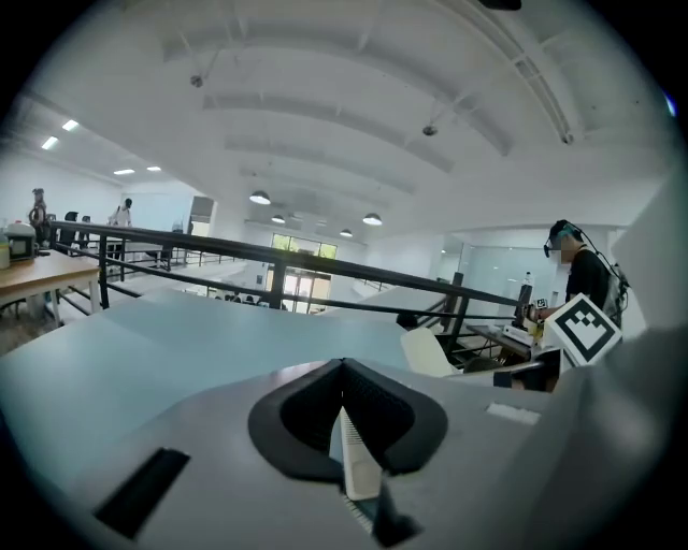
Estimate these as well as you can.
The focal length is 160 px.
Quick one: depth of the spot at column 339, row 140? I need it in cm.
308.8
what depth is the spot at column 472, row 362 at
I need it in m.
0.712
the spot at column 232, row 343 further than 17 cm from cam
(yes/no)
Yes.
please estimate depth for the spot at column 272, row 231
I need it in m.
6.330
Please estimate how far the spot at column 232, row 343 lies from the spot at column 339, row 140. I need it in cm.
426.9
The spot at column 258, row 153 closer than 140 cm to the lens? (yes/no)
No.
